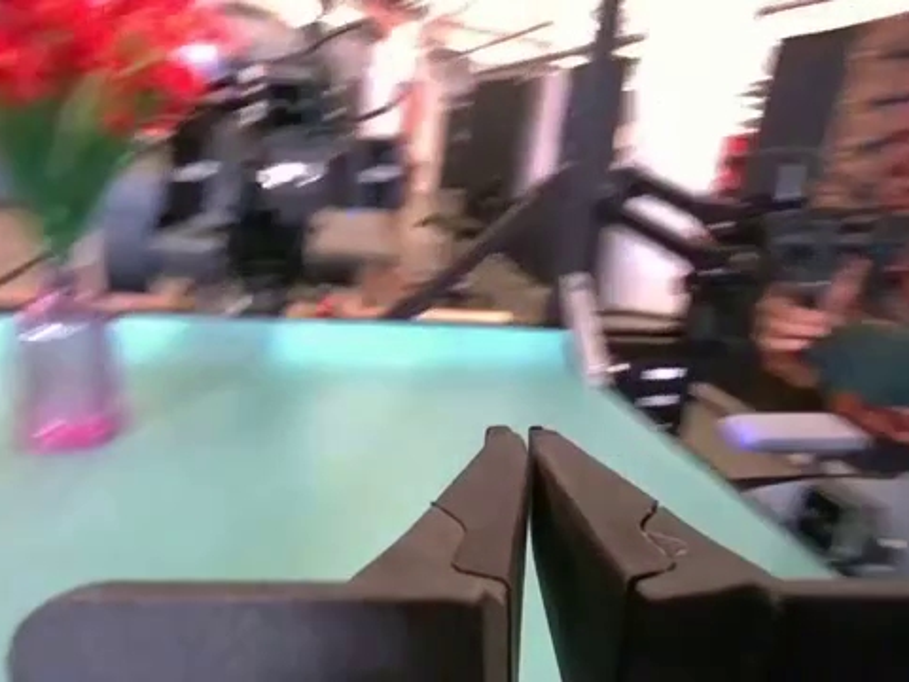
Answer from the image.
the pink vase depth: 412 millimeters
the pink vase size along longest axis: 126 millimeters
